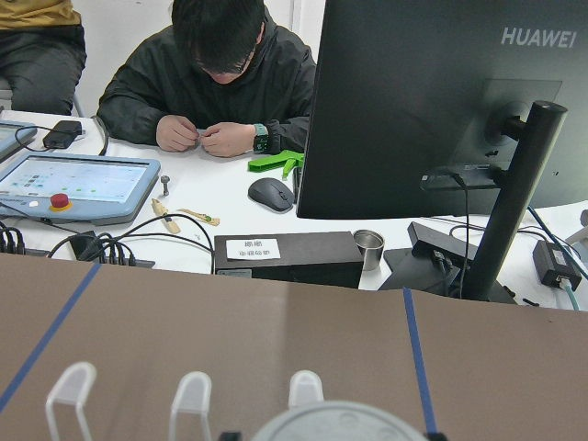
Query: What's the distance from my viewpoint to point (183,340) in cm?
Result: about 45.9 cm
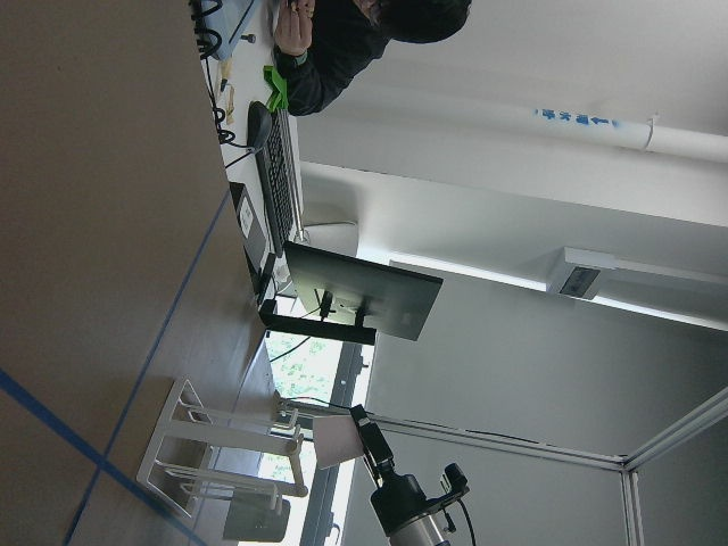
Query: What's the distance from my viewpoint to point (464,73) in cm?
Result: about 265.5 cm
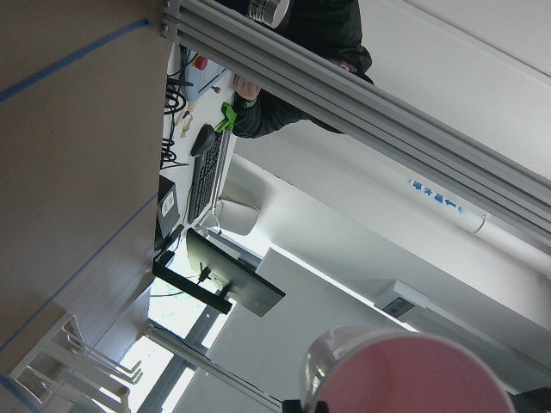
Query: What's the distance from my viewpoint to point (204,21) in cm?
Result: about 48.0 cm
